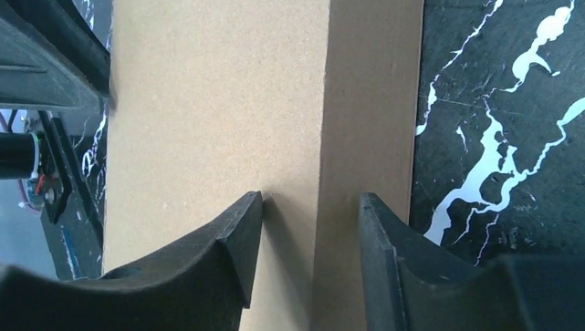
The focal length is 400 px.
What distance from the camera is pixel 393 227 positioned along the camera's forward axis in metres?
0.10

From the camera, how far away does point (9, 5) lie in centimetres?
23.1

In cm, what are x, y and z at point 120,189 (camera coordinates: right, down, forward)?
(-10.1, 1.4, 24.5)

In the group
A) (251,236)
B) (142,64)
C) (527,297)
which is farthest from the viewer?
(142,64)

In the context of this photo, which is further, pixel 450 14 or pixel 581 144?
pixel 450 14

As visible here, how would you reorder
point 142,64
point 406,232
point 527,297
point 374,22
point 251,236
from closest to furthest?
point 527,297 < point 406,232 < point 251,236 < point 374,22 < point 142,64

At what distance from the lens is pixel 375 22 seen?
15.0cm

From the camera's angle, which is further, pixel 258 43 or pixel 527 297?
pixel 258 43

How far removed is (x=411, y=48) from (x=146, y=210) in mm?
160

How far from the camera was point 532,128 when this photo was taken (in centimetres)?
13.9

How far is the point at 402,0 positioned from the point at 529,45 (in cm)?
5.4

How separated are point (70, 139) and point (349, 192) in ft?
1.52

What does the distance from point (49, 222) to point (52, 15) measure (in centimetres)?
39.5

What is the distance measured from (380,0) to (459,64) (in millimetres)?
43

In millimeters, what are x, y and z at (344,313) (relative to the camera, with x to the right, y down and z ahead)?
(20, 55, 148)

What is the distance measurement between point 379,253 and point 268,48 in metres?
0.10

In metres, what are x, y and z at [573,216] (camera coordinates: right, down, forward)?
(0.099, 0.018, 0.130)

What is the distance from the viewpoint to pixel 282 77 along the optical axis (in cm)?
14.9

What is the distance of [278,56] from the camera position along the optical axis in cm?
15.0

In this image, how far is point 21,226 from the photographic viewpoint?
66.7cm

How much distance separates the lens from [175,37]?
202 millimetres

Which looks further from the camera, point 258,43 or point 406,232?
point 258,43

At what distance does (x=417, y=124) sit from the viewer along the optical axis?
173mm
